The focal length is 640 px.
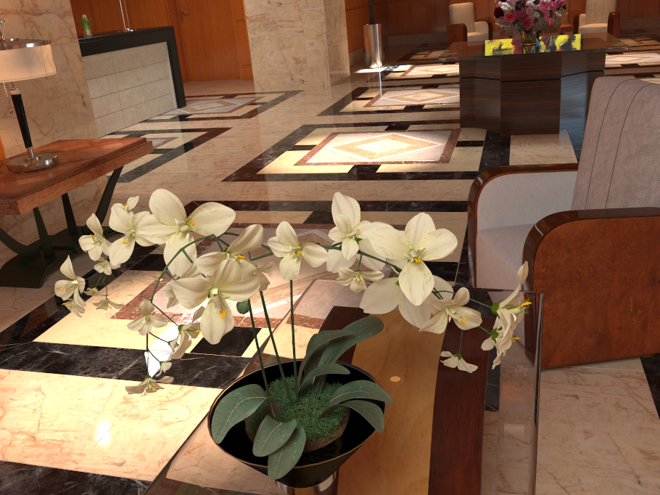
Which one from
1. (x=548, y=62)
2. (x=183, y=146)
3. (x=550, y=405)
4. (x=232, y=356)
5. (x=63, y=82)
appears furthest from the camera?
(x=183, y=146)

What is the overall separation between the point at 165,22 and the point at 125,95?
4.41 m

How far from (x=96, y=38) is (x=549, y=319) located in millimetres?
6810

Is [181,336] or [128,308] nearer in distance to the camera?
[181,336]

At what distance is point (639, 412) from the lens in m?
2.12

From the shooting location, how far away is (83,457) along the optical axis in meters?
2.15

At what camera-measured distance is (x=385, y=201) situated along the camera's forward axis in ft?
14.5

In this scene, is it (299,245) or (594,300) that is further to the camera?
(594,300)

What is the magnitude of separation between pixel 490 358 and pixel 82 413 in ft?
5.15

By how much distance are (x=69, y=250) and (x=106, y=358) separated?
1.26 meters

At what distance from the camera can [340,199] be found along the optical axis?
114cm

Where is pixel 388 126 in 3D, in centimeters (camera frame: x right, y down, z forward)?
(62, -129, 681)

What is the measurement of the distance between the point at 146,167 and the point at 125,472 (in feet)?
14.3

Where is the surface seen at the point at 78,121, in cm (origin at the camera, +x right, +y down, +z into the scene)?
(-192, -96, 488)

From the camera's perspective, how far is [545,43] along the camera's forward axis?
6186mm

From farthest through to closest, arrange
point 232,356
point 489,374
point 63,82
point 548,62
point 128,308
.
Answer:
point 548,62, point 63,82, point 128,308, point 232,356, point 489,374

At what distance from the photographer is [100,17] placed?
1220 cm

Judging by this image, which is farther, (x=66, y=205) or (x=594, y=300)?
(x=66, y=205)

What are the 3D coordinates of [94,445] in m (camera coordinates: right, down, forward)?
(-0.80, 0.67, 2.20)

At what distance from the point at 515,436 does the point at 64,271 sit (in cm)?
92

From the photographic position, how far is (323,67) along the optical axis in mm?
10104

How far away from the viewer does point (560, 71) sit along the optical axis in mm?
5629

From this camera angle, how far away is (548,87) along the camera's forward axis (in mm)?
5705
